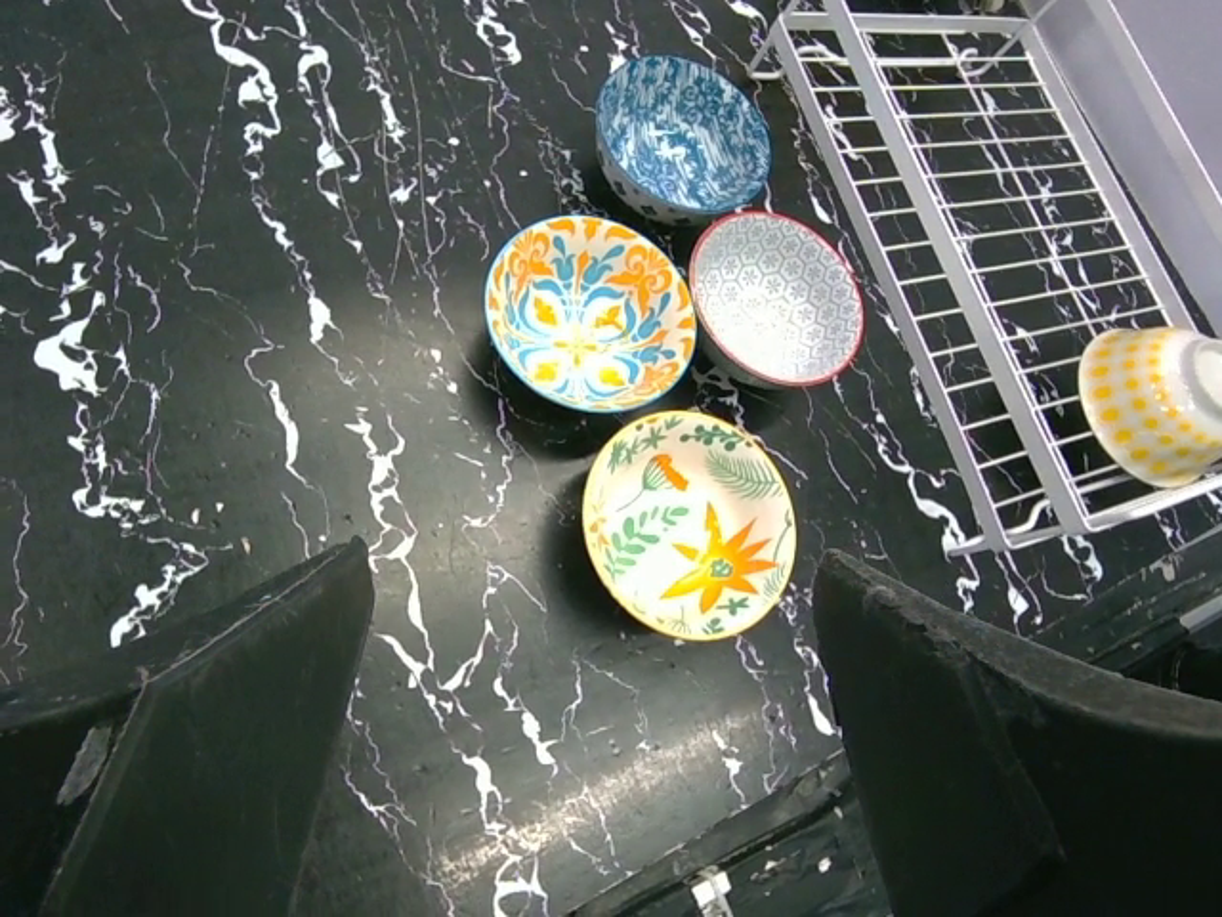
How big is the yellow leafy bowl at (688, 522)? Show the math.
True span ~ 12.3 cm
Opposite edges: (689, 411), (689, 640)
Span in pixels = 640 - 411 = 229 px
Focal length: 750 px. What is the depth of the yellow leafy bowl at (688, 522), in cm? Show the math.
Depth = focal length * true span / span in pixels = 750 * 12.3 / 229 = 40.3 cm
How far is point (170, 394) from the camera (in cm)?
38.8
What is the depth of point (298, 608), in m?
0.11
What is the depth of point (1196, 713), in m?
0.07
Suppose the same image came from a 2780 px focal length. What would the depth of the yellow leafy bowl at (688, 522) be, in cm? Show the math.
Depth = focal length * true span / span in pixels = 2780 * 12.3 / 229 = 149.3 cm
